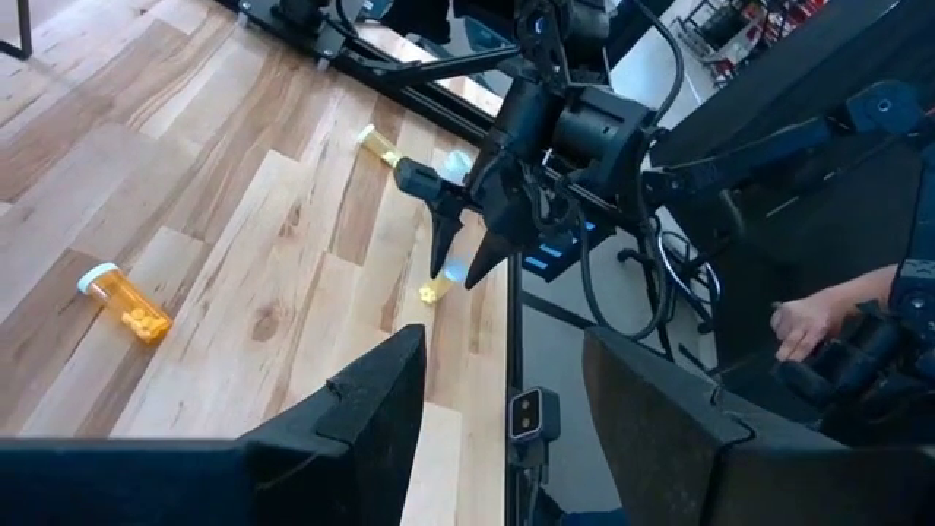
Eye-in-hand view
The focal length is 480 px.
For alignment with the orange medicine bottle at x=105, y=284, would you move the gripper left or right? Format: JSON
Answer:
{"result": "left"}
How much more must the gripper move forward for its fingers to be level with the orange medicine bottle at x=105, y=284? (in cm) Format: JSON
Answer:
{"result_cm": 21}
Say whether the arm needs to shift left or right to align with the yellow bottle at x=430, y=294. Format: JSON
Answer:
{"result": "left"}
